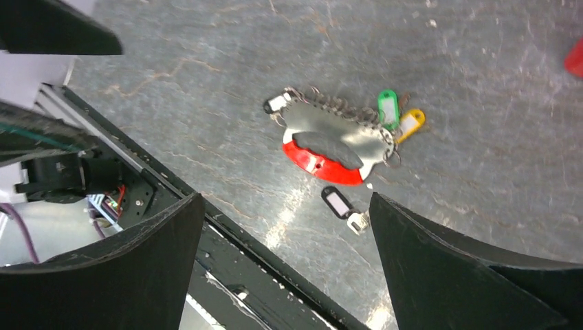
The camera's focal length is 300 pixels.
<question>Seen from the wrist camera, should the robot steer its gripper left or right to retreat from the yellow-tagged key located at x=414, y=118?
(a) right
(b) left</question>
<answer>b</answer>
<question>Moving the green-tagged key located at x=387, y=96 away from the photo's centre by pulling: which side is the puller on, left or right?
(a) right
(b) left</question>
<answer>a</answer>
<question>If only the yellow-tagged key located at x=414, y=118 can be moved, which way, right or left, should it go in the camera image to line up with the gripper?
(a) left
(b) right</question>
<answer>a</answer>
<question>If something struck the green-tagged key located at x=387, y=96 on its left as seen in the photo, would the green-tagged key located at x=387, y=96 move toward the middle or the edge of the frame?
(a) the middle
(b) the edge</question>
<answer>b</answer>
